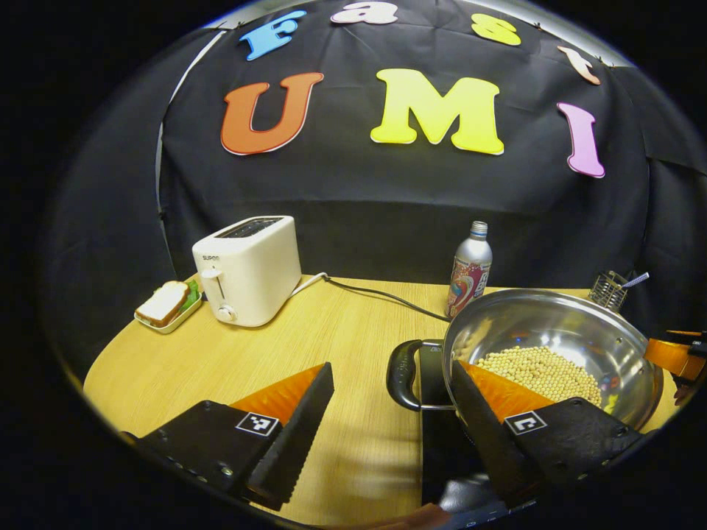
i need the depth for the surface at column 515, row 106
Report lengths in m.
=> 0.390 meters
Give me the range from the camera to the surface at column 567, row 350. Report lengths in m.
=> 0.177 meters
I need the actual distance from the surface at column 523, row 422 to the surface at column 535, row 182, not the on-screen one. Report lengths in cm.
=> 66.1 centimeters
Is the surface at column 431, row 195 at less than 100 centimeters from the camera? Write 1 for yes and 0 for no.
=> 1
